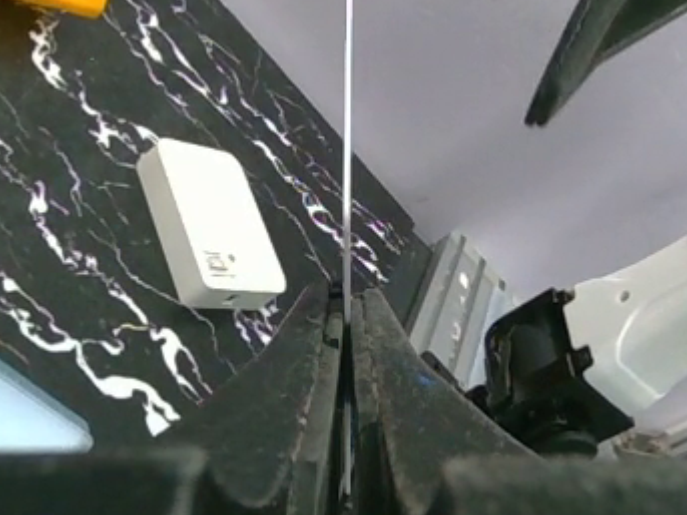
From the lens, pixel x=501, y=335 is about 20.7 in away.
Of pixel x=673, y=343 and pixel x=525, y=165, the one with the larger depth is pixel x=525, y=165.
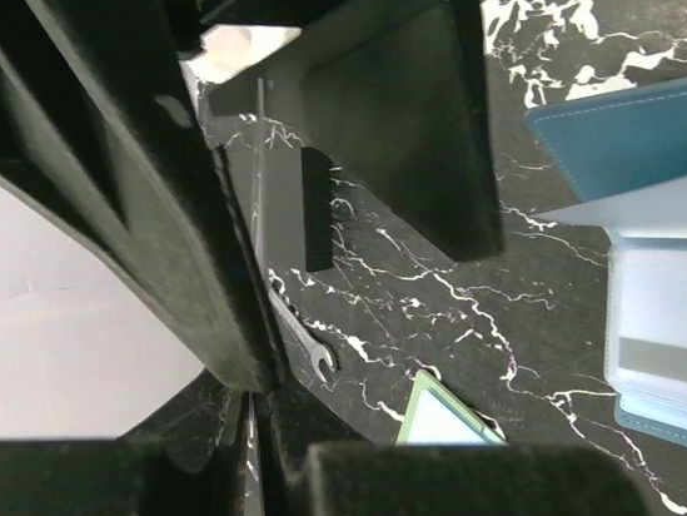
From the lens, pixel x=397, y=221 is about 14.8 in away.
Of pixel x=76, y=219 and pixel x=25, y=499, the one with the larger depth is pixel x=76, y=219.
